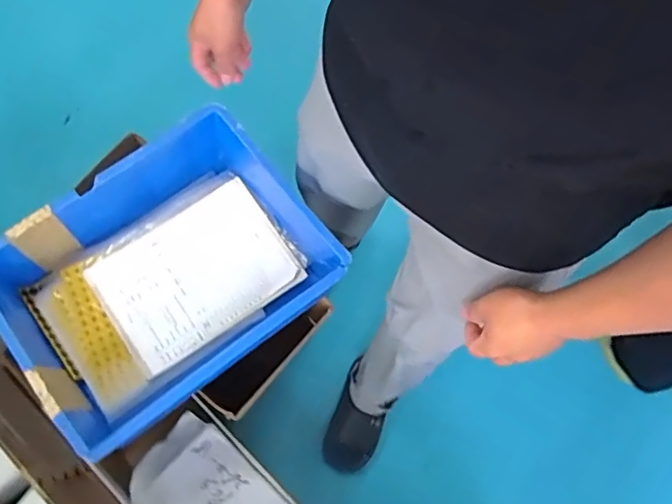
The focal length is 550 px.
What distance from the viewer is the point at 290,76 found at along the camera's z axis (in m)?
0.907

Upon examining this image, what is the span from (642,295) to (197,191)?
75.2 cm

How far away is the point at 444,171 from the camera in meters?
0.494

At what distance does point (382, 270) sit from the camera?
1.330m

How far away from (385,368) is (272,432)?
363mm

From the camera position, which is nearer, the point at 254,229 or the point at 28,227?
the point at 28,227

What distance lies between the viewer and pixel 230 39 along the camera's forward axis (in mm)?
633

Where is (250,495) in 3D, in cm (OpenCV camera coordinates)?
(-15.7, 44.3, 98.4)

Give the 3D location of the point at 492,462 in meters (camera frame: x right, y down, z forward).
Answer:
(0.384, 0.529, 1.451)

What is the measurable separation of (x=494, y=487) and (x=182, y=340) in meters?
0.935

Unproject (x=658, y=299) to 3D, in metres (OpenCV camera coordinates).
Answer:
(0.196, 0.030, 0.376)

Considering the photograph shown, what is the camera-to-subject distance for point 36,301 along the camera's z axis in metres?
0.878

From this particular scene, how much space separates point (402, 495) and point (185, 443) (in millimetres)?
676

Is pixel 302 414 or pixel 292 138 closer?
pixel 292 138

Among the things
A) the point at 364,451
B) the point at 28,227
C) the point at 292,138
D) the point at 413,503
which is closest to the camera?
the point at 28,227

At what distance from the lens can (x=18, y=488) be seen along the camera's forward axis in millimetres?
792

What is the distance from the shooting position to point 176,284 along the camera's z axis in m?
0.901

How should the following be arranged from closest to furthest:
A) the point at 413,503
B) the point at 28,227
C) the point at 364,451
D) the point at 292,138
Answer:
the point at 28,227, the point at 292,138, the point at 364,451, the point at 413,503

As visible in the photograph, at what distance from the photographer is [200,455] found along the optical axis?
3.268 ft

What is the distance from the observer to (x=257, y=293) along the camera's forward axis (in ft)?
3.050

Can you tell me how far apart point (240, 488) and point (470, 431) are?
2.381 feet

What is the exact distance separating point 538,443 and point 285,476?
0.638 m

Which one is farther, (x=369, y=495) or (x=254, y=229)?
(x=369, y=495)
